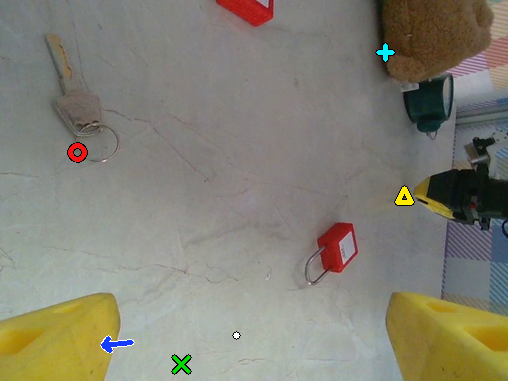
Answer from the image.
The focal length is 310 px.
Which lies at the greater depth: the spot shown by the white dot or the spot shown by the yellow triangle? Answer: spot shown by the yellow triangle
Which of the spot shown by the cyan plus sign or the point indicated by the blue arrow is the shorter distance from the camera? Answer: point indicated by the blue arrow
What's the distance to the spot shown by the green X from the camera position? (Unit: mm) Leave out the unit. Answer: 212
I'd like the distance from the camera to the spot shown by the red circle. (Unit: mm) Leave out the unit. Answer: 167
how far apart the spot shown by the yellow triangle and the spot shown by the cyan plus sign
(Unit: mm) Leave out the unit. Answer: 227
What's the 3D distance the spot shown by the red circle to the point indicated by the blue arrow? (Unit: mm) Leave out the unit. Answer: 116
